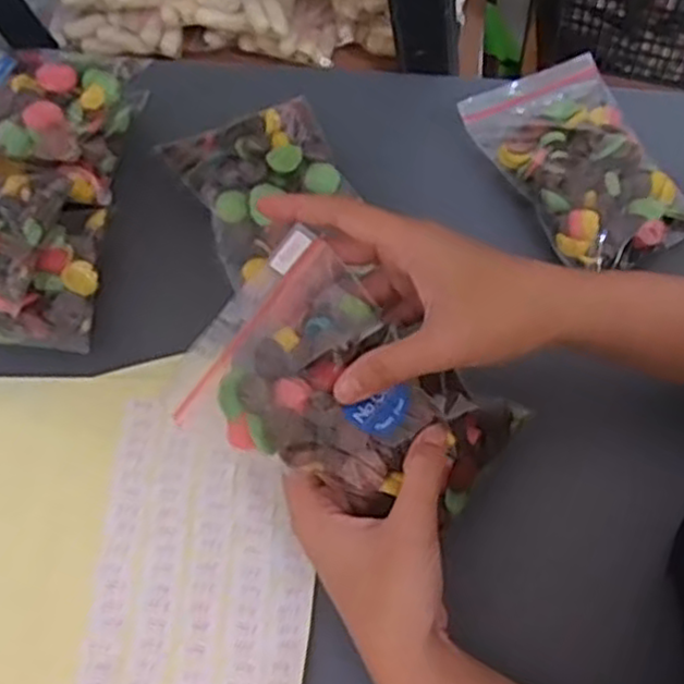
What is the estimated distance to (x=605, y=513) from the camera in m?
0.39

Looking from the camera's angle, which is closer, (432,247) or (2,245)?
(432,247)

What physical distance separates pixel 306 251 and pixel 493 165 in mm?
166

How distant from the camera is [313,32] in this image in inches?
21.51

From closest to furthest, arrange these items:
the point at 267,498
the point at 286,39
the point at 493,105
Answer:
1. the point at 267,498
2. the point at 493,105
3. the point at 286,39

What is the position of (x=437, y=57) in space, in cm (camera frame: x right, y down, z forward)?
(6.8, -18.8, 50.3)

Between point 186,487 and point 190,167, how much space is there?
0.18m

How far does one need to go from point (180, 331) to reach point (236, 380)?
13.5 centimetres

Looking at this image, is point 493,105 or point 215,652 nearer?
point 215,652

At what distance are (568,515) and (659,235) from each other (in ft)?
0.55

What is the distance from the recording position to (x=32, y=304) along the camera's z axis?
455 mm

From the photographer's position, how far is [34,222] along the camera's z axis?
0.44m

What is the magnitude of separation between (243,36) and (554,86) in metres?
0.22

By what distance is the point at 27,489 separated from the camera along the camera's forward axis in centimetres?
45.1

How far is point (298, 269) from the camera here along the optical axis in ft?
1.15

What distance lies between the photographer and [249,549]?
409mm

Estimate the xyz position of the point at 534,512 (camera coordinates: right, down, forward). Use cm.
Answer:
(10.6, 9.2, 39.5)

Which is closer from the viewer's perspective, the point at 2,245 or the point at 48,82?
the point at 2,245

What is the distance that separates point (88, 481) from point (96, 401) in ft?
0.14

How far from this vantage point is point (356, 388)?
0.33 meters

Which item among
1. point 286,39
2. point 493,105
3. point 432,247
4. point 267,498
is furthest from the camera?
point 286,39

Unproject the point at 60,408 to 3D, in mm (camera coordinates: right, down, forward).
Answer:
(-146, 38, 463)

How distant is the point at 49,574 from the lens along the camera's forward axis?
429 millimetres
